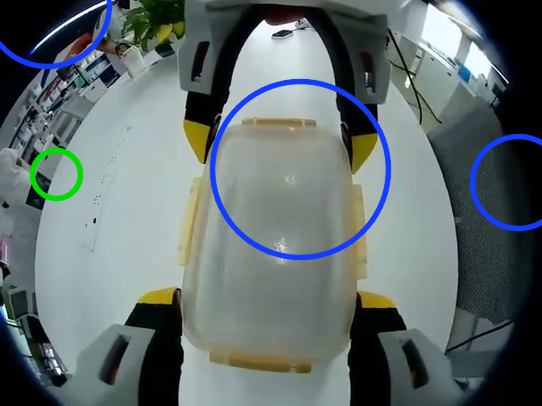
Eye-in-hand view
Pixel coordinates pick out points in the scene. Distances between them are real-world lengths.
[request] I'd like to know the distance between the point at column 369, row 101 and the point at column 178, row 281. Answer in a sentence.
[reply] The 3D distance between the point at column 369, row 101 and the point at column 178, row 281 comes to 0.226 m.
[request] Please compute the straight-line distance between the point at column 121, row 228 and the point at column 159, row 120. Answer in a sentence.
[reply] The point at column 159, row 120 lies at a distance from the point at column 121, row 228 of about 0.207 m.
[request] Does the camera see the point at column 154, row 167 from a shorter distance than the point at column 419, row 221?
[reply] No.
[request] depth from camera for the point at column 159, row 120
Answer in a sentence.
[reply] As far as I can tell, the point at column 159, row 120 is 0.261 m from the camera.
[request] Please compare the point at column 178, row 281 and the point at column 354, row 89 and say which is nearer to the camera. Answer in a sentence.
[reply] Of the two, the point at column 178, row 281 and the point at column 354, row 89, the one nearest the camera is the point at column 354, row 89.
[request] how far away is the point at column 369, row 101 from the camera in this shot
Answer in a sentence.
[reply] Relative to the camera, the point at column 369, row 101 sits at a depth of 0.078 m.
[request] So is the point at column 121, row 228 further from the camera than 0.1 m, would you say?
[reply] Yes.
